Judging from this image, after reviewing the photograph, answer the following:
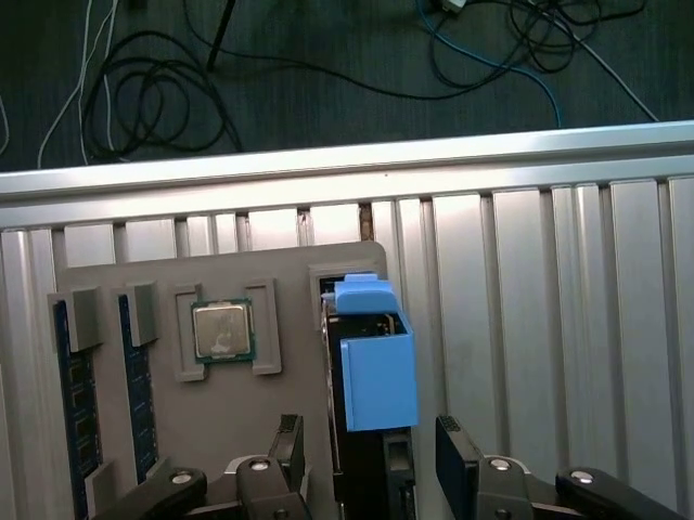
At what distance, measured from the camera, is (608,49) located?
43.89 inches

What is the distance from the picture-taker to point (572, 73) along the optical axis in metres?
1.113

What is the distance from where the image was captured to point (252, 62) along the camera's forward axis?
110.1cm

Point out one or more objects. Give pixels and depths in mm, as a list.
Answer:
- grey holder tray [294,271]: 273 mm
- floor [164,98]: 1103 mm
- disk [374,364]: 121 mm
- processor chip [221,328]: 259 mm
- ribbed aluminium table [542,281]: 284 mm

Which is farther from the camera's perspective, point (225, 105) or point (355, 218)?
point (225, 105)

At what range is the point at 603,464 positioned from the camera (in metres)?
0.286

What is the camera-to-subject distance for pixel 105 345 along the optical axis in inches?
10.65

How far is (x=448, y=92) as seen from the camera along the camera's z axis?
1.109 m

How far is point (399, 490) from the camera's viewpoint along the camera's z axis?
12.6 centimetres

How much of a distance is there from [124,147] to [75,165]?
138mm

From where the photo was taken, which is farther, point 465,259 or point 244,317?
point 465,259

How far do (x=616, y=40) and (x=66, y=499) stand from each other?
1.433 metres

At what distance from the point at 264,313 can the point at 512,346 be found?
0.164 m

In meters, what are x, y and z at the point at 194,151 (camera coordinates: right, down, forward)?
(-0.394, -0.296, 1.103)

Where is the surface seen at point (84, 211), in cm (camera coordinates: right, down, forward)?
(-17.1, -3.5, 27.6)

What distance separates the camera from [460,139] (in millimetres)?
279

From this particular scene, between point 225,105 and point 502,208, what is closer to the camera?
point 502,208

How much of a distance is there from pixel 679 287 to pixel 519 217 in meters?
0.119
